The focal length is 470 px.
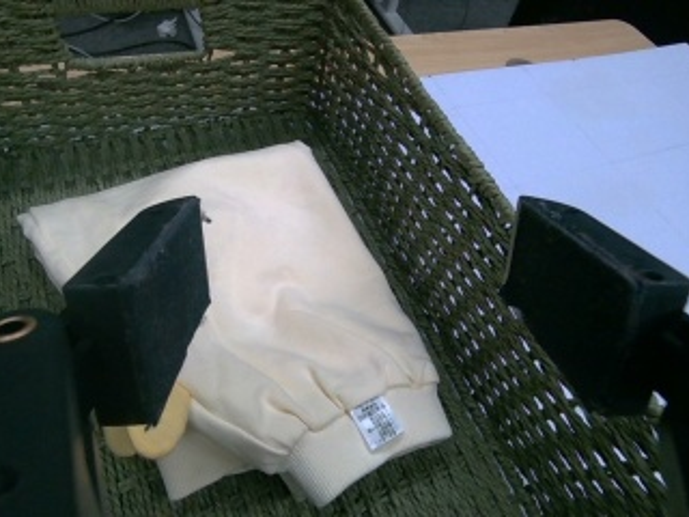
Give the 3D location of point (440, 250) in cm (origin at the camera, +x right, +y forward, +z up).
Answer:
(5.4, 26.6, 0.4)

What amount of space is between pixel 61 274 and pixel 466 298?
0.667 feet

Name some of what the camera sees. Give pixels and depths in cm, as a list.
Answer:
- cream garment [265, 313]: 24.5 cm
- label [377, 423]: 21.7 cm
- basket wall [436, 216]: 26.0 cm

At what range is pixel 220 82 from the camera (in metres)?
0.329

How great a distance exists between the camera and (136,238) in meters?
0.087

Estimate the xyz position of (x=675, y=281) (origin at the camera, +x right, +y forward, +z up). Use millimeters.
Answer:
(53, 75, -4)

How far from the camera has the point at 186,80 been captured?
1.034 ft

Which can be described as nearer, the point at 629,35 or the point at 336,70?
the point at 336,70

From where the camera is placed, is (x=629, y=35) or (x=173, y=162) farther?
(x=629, y=35)

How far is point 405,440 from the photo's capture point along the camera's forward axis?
0.221 meters

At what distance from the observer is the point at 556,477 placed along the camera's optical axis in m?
0.227

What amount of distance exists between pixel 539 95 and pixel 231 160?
0.353 m

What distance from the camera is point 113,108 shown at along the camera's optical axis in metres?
0.309

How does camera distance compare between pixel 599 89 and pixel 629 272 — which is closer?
pixel 629 272

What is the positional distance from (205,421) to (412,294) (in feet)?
0.519

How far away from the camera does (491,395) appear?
10.13 inches

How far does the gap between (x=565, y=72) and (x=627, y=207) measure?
194 millimetres

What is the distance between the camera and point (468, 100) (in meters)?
0.454
